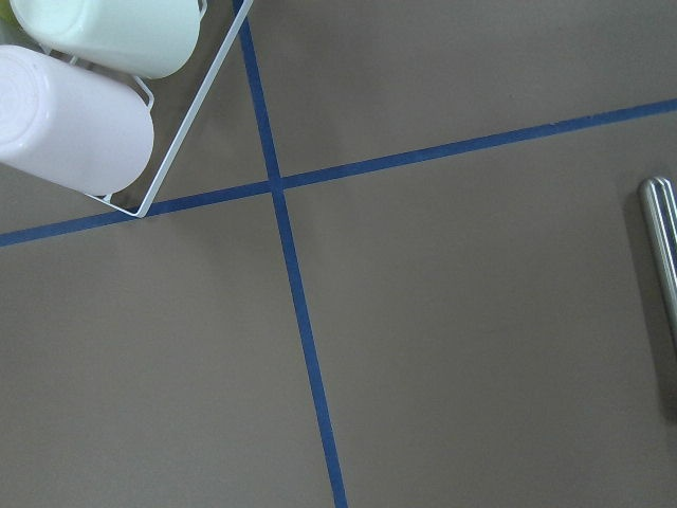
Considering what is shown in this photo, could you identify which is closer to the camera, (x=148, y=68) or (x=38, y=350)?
(x=148, y=68)

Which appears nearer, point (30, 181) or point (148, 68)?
point (148, 68)

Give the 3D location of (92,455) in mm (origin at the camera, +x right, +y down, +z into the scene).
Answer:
(-198, 160, 394)

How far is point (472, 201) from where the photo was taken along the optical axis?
405mm

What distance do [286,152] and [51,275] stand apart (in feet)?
0.703

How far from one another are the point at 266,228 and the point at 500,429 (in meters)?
0.252

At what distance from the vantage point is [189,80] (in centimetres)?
40.2

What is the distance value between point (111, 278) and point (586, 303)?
1.274 ft

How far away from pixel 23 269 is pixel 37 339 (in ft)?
0.189

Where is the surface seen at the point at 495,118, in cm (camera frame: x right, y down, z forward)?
(13.0, -11.5, 40.8)

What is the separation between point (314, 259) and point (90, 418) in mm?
221

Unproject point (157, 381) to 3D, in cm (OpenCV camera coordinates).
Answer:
(-14.7, 10.0, 39.7)

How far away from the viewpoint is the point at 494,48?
1.342 ft

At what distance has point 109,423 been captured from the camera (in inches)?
15.55

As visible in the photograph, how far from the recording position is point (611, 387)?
0.403m

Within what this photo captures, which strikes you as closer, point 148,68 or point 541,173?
point 148,68

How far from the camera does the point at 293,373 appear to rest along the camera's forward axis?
399mm

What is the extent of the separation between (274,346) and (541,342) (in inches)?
8.58

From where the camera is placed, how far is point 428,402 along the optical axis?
40.0cm

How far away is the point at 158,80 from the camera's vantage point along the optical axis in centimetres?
40.2

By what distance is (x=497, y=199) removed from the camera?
0.406 metres
